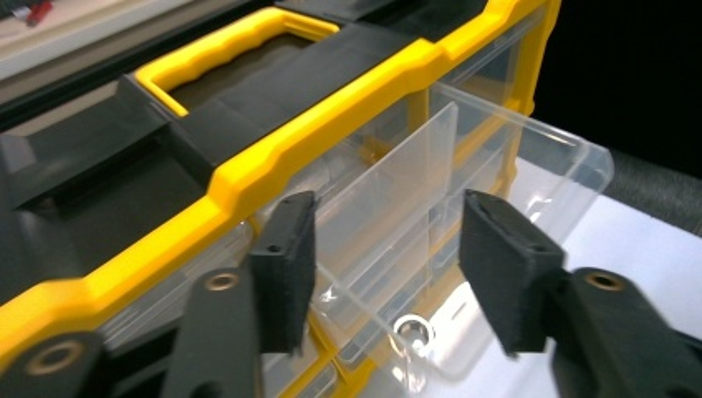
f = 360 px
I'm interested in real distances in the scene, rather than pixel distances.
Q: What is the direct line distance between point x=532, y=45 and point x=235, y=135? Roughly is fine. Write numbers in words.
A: twenty-three centimetres
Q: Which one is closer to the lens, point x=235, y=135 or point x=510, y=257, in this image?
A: point x=510, y=257
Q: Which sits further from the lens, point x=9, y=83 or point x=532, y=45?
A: point x=9, y=83
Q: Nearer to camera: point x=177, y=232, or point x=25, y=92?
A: point x=177, y=232
